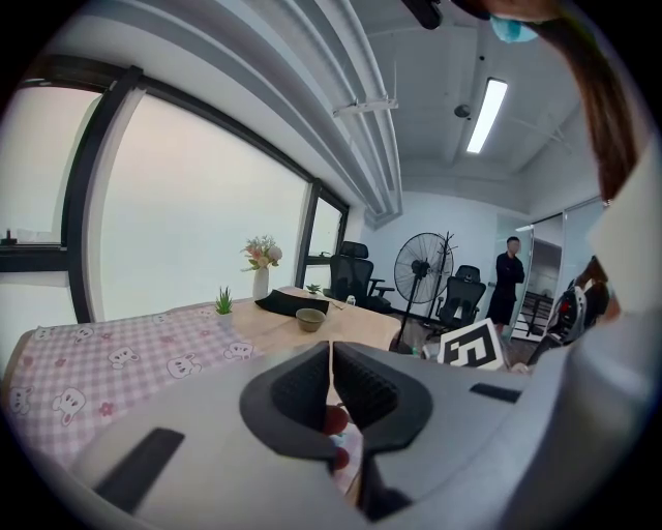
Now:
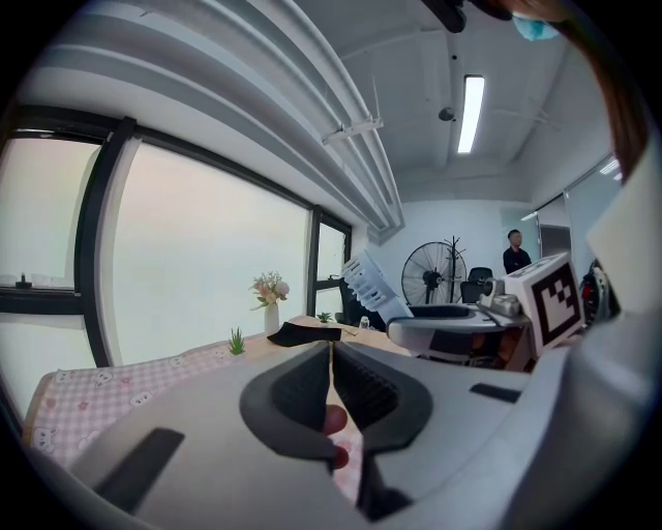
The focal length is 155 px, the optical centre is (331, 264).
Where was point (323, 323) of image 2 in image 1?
[311, 294]
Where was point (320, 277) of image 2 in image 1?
[311, 253]
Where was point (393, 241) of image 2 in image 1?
[388, 227]
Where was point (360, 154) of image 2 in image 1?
[369, 133]
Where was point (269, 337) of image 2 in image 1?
[257, 302]
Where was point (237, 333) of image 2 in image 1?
[225, 292]
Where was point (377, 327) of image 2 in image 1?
[362, 306]
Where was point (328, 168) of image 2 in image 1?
[335, 142]
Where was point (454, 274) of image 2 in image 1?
[442, 268]
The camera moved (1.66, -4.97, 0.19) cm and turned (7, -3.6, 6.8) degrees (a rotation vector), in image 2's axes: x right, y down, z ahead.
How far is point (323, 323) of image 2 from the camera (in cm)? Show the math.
In image 1: (311, 294)
Lens distortion: small
Without the rotation = (311, 294) rotated by (-7, 3.6, -6.8) degrees = (325, 316)
Disparity in y = 316 − 323 = -7 px, too small to triangulate
Depth by eye ≈ 89.7 cm
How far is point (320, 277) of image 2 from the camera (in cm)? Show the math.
In image 1: (311, 253)
Lens distortion: small
Without the rotation = (311, 253) rotated by (-7, 3.6, -6.8) degrees = (321, 274)
Disparity in y = 274 − 277 = -3 px, too small to triangulate
Depth by eye ≈ 189.6 cm
